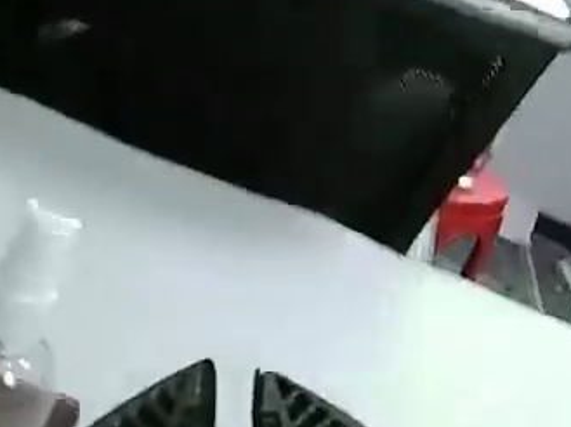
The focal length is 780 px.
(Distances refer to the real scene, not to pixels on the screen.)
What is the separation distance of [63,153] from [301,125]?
17.7 cm

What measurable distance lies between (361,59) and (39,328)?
0.361 metres

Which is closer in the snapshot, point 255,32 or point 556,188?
point 255,32

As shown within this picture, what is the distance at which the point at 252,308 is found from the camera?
46.1 cm

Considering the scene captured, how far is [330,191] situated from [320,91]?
9.2 cm

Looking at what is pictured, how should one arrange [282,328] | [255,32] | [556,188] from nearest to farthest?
[282,328] → [255,32] → [556,188]

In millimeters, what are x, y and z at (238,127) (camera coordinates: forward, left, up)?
(613, 36, 67)

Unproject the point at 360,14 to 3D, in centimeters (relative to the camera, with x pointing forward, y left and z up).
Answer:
(52.5, -4.9, 13.0)

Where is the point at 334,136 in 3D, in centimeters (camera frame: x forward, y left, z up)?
(59.1, -3.6, 5.8)

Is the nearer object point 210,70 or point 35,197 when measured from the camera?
point 35,197

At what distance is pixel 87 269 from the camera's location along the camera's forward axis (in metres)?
0.434

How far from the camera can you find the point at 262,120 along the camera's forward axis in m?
0.601

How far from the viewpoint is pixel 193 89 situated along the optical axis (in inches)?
23.85

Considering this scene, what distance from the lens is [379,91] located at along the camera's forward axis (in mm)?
560

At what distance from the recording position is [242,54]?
22.36 inches

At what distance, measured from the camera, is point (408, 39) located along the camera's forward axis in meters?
0.530

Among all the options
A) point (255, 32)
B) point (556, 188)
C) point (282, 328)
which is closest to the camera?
point (282, 328)

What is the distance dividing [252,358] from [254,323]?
0.094 feet

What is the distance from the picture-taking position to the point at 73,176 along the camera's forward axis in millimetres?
499

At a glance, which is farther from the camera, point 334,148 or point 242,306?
point 334,148

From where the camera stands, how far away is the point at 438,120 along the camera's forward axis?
1.873 feet

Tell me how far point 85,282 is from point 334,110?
9.36 inches

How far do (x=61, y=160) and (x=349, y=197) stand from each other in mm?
229
